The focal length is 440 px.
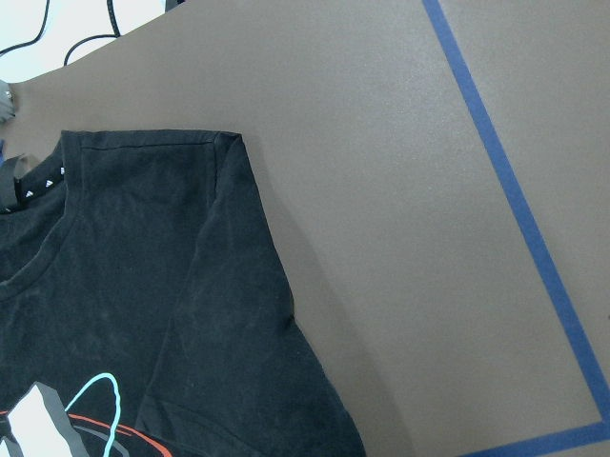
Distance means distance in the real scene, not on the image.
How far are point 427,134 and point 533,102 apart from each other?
69 millimetres

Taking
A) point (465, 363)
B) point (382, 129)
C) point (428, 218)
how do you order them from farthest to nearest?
point (382, 129) > point (428, 218) > point (465, 363)

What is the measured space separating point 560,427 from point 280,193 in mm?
229

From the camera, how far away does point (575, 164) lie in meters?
0.275

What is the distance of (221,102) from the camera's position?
1.171ft

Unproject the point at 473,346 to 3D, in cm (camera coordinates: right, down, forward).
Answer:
(10.3, 7.4, 27.3)

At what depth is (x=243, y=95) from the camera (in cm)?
35.2

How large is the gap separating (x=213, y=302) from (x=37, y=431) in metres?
0.183

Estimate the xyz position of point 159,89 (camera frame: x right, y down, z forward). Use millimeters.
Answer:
(-125, -117, 376)

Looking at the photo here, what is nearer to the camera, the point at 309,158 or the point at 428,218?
the point at 428,218

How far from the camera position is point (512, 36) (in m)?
0.301

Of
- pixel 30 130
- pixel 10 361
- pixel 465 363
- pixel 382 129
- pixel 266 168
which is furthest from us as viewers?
pixel 30 130

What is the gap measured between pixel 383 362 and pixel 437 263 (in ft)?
0.240

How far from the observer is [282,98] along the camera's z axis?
13.46 inches

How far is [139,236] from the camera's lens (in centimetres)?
35.1

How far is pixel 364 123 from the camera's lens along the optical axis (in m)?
0.319

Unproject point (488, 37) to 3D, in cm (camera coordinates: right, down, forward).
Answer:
(12.6, -13.2, 30.5)

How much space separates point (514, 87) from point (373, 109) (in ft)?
0.309

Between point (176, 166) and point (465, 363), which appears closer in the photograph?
point (465, 363)

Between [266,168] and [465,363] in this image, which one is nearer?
[465,363]

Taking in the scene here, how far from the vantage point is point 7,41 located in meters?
0.595

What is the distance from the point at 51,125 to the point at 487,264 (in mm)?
386

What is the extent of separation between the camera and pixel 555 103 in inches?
11.22
